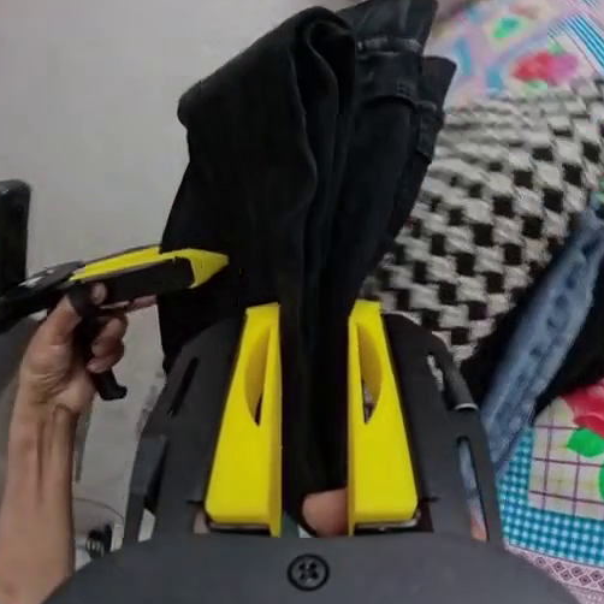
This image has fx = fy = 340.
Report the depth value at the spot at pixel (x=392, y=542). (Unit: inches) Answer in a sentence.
The range from the camera to the spot at pixel (x=392, y=542) is 1.8 inches.
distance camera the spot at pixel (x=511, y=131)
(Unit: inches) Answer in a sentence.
From the viewpoint of this photo, the spot at pixel (x=511, y=131) is 6.2 inches away.
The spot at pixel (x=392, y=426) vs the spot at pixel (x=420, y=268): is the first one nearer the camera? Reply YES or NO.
YES
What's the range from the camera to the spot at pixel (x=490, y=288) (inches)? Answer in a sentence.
Along the camera's viewing axis, the spot at pixel (x=490, y=288) is 6.6 inches out.
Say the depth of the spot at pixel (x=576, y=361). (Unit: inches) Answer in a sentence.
By my estimate, the spot at pixel (x=576, y=361) is 7.2 inches from the camera.
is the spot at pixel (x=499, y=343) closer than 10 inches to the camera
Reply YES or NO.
YES
